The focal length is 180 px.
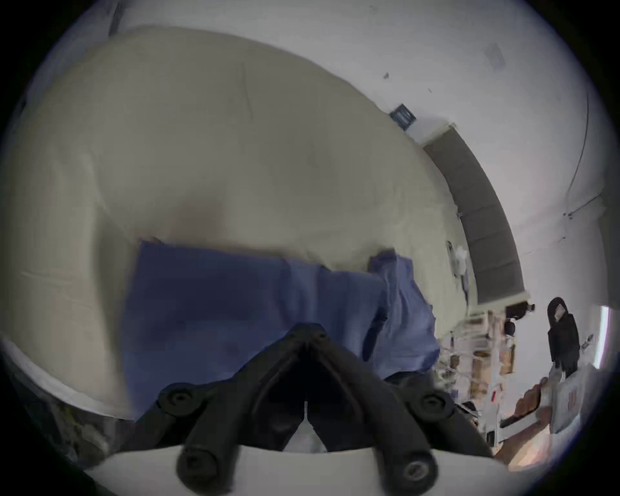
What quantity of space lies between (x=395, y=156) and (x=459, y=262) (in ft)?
1.670

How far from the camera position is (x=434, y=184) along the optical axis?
68.1 centimetres

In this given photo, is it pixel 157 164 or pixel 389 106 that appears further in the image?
pixel 389 106

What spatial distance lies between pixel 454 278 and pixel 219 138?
750 millimetres

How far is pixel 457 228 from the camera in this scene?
0.685m

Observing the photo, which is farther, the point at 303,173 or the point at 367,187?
the point at 367,187

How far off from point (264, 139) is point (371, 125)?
1.406 ft

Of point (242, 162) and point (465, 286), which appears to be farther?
point (465, 286)

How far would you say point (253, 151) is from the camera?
18.1cm

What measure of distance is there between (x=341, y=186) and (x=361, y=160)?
0.120 metres

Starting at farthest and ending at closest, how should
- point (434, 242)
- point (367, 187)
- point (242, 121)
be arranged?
point (434, 242) > point (367, 187) > point (242, 121)

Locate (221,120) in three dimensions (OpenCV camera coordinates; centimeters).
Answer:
(-10.7, -15.4, 16.8)

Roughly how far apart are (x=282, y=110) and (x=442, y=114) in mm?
1321

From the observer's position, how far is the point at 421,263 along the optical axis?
0.366 metres

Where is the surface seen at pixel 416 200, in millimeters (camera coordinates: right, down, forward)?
(298, -135, 448)

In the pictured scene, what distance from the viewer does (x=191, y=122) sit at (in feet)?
0.473

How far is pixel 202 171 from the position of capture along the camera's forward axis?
0.469ft

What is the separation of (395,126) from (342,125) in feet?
2.081

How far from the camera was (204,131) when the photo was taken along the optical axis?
153mm

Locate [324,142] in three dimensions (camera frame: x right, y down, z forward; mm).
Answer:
(22, -172, 265)

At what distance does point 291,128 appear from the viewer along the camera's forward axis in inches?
9.12

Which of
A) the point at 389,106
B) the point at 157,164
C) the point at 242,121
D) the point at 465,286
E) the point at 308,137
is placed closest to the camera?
the point at 157,164

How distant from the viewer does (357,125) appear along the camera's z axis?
38.5cm
